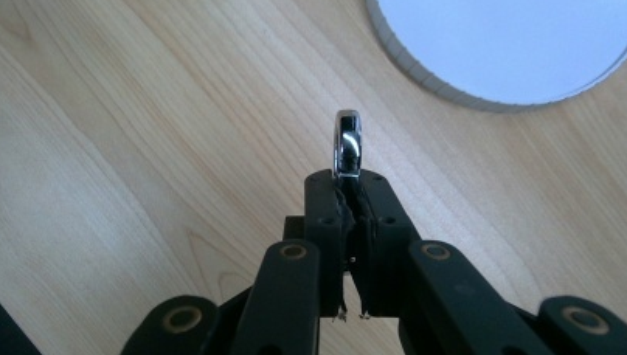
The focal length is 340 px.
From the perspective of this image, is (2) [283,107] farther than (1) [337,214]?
Yes

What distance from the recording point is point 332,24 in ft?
0.65

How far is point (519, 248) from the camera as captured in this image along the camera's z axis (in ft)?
0.64

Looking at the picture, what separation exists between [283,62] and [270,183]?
0.07 meters

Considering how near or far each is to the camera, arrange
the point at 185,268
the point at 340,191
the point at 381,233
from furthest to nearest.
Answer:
the point at 185,268, the point at 340,191, the point at 381,233

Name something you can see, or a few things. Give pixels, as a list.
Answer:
- small shiny silver metal ring [346,144]

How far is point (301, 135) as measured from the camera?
192 mm

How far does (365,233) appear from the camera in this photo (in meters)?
0.08

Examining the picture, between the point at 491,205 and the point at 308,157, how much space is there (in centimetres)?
11.0

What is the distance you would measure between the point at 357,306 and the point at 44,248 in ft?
0.57

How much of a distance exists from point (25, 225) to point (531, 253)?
28.5cm

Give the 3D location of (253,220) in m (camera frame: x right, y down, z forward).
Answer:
(-0.033, 0.024, 0.188)

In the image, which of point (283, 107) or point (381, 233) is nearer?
point (381, 233)

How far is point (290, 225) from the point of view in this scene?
0.09 m

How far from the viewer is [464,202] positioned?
0.19 metres

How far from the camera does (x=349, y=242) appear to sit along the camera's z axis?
0.09 m

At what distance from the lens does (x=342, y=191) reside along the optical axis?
0.325 feet

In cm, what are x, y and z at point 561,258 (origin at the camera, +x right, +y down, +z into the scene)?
(14.5, 4.7, 19.5)
